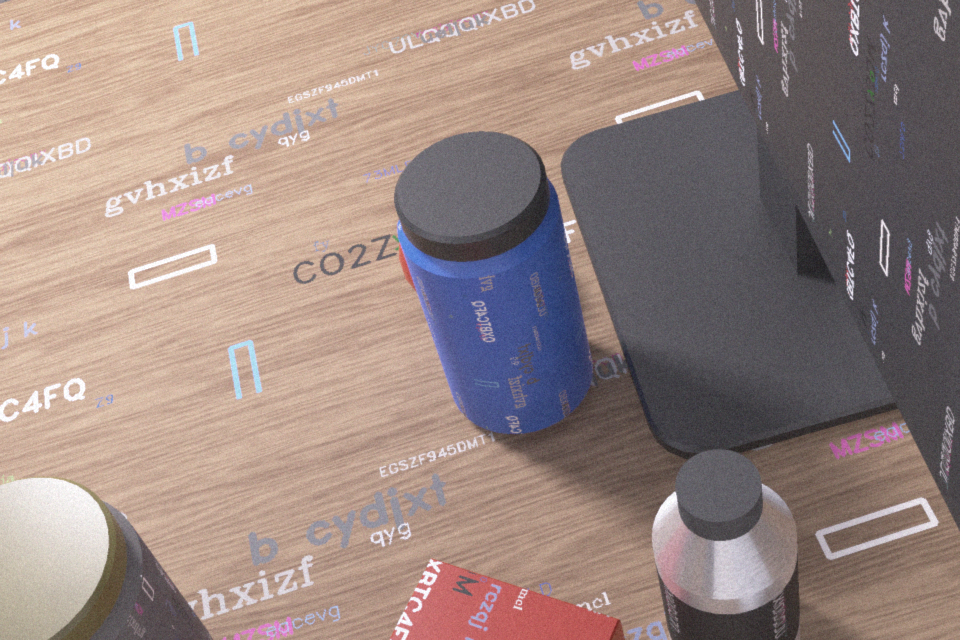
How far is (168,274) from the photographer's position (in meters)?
0.78

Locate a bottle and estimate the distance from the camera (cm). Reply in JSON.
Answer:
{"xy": [726, 554], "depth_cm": 50.3}

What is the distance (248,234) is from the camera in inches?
30.95

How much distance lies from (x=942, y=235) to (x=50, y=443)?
1.539ft

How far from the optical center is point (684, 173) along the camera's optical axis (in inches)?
29.12

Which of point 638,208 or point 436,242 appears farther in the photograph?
point 638,208

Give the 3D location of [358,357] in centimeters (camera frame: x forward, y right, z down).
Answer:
(71.6, -6.1, 1.9)

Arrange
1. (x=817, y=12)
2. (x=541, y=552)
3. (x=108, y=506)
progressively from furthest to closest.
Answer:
(x=541, y=552)
(x=108, y=506)
(x=817, y=12)

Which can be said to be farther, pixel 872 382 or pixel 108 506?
pixel 872 382

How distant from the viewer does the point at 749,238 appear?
2.308ft

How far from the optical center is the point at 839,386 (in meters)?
0.64

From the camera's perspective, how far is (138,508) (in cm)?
68.2

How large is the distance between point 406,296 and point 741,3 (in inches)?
9.28

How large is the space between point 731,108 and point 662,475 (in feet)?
0.75

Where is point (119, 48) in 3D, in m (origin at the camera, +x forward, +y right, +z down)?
(0.916, -0.232, -0.175)

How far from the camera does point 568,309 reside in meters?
0.62

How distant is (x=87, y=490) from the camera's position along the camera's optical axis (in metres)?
0.55

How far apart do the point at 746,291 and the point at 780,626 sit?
0.638 feet
